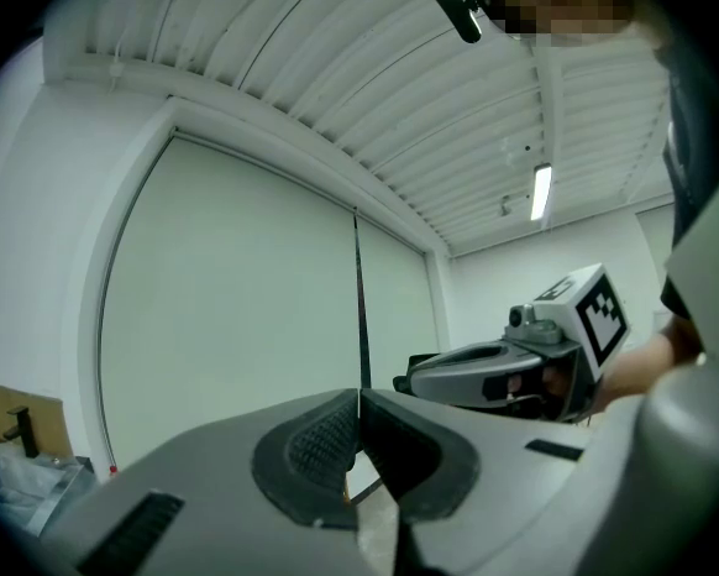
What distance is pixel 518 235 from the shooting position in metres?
2.879

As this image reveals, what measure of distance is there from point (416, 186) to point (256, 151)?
69.76 inches

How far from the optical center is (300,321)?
1.221m

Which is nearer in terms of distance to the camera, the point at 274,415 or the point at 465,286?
the point at 274,415

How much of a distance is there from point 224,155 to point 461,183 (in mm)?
2470

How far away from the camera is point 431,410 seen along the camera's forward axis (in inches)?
2.86

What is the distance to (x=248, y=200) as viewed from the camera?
1.100m

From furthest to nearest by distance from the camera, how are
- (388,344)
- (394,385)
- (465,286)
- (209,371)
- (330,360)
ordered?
(465,286) → (388,344) → (330,360) → (394,385) → (209,371)

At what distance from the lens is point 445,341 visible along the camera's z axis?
2754 mm

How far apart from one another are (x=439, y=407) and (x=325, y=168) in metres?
1.791

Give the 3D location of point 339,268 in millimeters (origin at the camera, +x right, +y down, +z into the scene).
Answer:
(-178, -169, 1616)

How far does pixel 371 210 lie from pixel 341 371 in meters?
1.703

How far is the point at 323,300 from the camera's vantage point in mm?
1404

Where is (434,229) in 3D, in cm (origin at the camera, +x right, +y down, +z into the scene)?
(130.8, -103.2, 307.1)

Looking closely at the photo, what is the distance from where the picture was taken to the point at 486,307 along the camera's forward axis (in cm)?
313.9

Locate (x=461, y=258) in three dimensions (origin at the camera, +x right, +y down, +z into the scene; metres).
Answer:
(2.143, -0.620, 3.631)

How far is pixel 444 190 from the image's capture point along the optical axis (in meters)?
2.148

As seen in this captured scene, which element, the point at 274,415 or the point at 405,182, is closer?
the point at 274,415

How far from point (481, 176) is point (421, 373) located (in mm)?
2639

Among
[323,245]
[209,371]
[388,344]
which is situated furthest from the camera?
[388,344]

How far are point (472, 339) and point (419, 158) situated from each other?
10.219ft

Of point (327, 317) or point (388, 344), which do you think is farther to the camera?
point (388, 344)

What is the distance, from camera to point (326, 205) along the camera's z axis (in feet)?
5.515
